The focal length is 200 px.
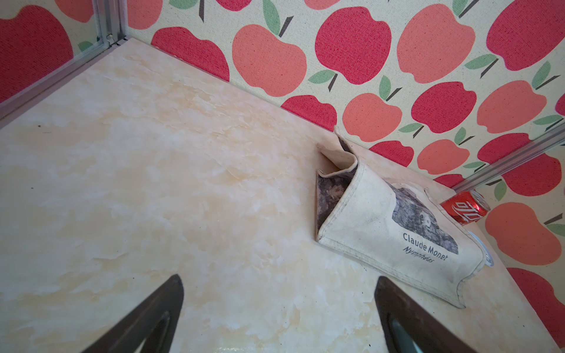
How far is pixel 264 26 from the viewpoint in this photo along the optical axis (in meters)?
0.441

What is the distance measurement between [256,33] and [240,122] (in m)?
0.203

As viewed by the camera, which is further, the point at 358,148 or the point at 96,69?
the point at 358,148

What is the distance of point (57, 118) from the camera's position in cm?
25.4

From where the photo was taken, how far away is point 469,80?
529 millimetres

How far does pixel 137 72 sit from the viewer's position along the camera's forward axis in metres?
0.364

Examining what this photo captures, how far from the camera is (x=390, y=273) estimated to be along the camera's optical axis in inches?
13.66

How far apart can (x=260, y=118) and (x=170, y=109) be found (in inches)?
7.21

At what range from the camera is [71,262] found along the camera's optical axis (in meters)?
0.186

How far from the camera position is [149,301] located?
76mm

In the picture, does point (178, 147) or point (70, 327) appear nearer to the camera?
point (70, 327)

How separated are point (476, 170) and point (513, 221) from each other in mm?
190

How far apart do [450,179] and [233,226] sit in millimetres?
907

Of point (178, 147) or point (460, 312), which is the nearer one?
point (178, 147)

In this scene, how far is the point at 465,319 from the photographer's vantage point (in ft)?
1.253

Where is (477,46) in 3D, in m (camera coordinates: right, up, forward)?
(0.479, 0.285, 0.475)

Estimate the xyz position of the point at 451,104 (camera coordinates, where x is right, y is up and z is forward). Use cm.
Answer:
(50.3, 18.6, 57.5)
